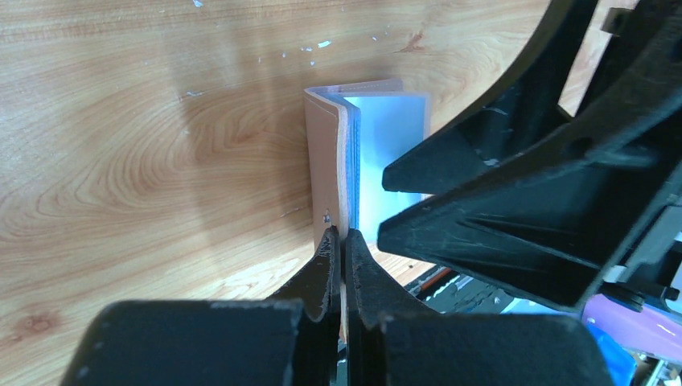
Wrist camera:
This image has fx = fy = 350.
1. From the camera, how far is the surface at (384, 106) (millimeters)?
The surface at (384, 106) sits about 189 millimeters away.
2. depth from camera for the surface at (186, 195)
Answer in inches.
Its depth is about 7.0 inches.
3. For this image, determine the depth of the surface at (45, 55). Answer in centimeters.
13.1 centimeters from the camera.
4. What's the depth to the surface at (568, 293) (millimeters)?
134 millimeters.
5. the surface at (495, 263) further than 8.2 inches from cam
No.
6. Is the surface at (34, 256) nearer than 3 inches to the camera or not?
No.
